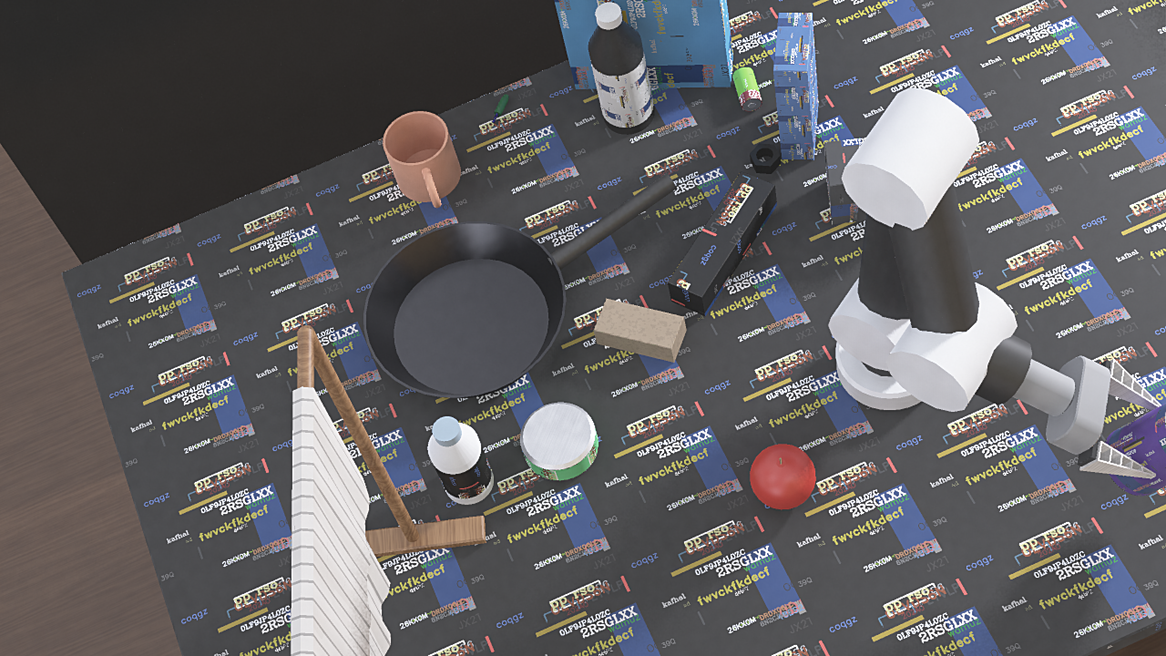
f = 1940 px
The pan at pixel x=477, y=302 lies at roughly 2.31 m from the camera.
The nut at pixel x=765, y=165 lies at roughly 2.33 m from the camera.
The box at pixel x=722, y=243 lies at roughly 2.25 m from the camera.
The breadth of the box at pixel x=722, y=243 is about 0.06 m.
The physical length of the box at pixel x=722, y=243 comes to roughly 0.18 m.
